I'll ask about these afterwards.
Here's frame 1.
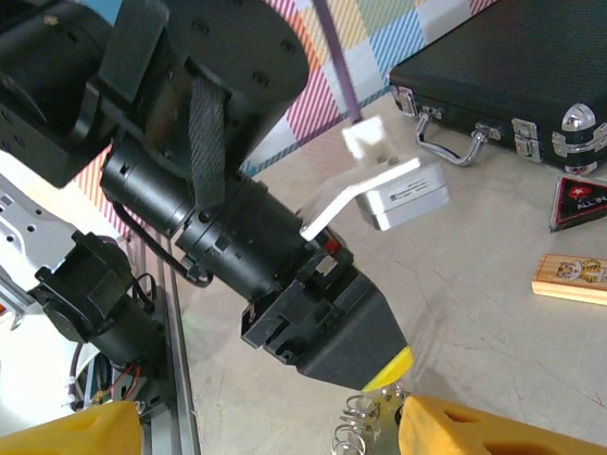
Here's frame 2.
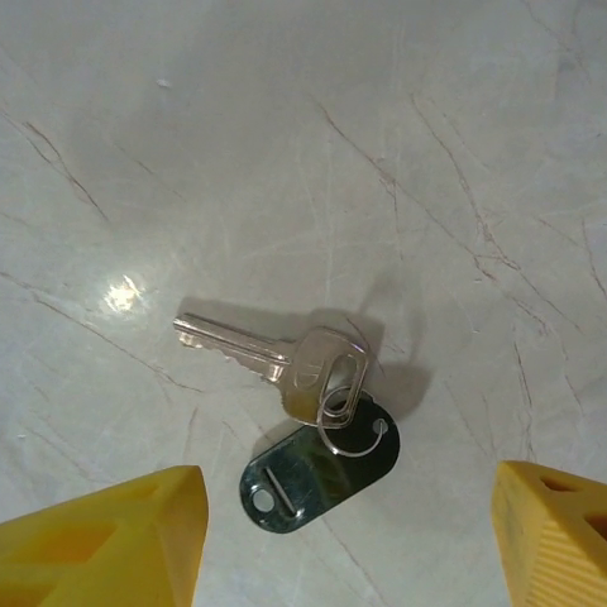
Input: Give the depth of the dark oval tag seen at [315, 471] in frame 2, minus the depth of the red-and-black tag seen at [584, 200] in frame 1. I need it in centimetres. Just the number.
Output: -20.6
